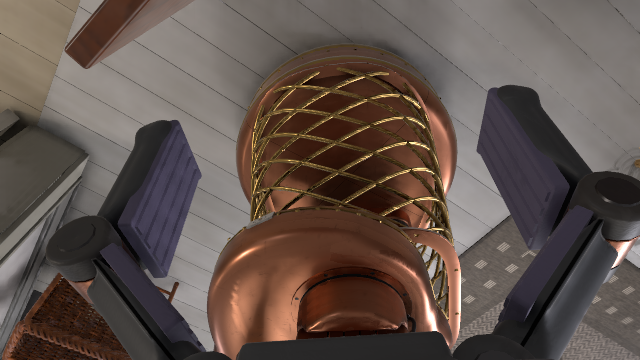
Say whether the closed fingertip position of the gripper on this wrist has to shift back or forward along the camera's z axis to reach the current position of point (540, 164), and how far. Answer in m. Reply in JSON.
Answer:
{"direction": "back", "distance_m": 0.038}

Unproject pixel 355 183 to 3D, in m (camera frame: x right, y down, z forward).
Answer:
(0.088, 0.009, 1.005)

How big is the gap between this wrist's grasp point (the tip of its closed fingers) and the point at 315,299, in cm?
45.2

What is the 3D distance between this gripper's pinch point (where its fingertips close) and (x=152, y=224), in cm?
6.2

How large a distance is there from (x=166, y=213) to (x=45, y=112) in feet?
4.153

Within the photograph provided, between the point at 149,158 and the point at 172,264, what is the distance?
145.3 cm

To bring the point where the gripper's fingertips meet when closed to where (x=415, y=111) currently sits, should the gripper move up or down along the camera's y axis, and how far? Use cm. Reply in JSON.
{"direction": "up", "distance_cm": 12.3}

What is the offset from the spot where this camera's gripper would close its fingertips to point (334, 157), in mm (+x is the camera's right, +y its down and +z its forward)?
(30, -38, 831)

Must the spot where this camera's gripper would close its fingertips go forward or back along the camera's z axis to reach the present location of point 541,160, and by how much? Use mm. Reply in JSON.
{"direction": "back", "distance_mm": 37}

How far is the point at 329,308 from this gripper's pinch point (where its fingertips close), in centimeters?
43.0

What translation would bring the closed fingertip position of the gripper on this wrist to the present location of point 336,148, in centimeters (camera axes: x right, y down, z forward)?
(3.4, -5.8, 81.7)

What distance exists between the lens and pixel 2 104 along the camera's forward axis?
3.695 feet

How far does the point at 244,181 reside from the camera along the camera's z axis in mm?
1021

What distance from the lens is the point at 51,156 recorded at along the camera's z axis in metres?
1.113

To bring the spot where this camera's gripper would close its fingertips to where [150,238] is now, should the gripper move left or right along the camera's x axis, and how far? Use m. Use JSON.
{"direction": "left", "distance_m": 0.048}

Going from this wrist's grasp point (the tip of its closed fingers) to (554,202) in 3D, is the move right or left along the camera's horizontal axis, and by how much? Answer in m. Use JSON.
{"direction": "right", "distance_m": 0.050}

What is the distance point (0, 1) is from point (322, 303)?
1.069m

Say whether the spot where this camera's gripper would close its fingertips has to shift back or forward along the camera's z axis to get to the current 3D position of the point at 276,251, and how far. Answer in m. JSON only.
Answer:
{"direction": "forward", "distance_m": 0.423}

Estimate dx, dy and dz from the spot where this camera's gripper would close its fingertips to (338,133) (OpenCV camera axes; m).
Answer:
(0.038, -0.091, 0.796)

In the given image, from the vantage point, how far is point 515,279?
57.10 inches
